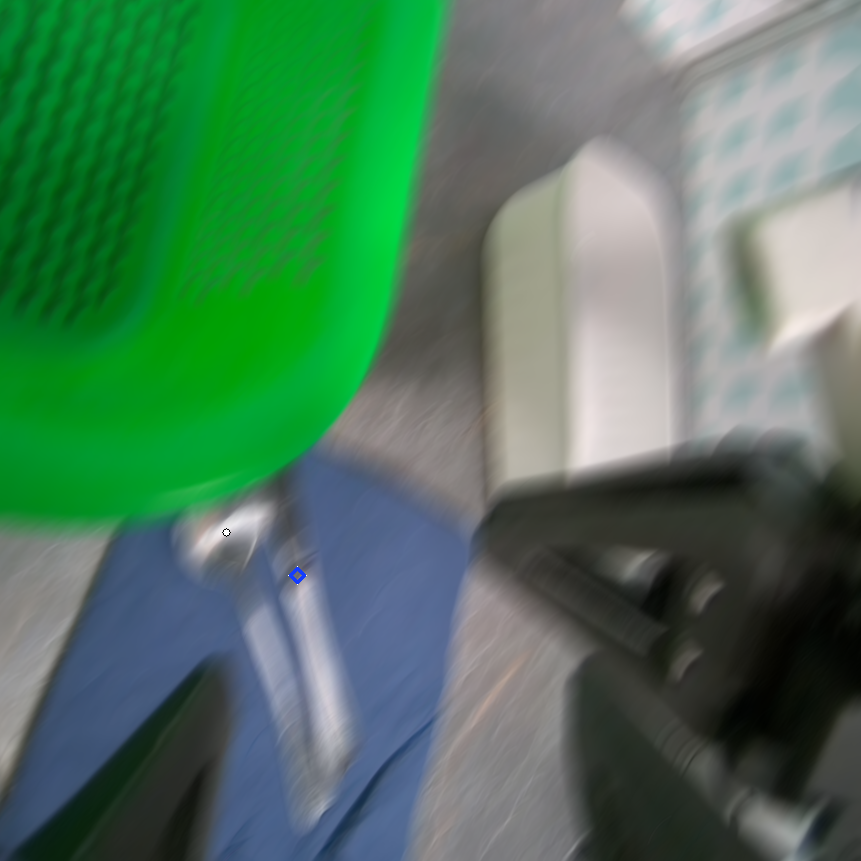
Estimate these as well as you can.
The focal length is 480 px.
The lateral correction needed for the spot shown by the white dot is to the left.
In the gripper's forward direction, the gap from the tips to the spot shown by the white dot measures 9 centimeters.
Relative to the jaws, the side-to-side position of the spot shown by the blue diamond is 4 centimeters left.
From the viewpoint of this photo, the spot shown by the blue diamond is 22 centimeters away.
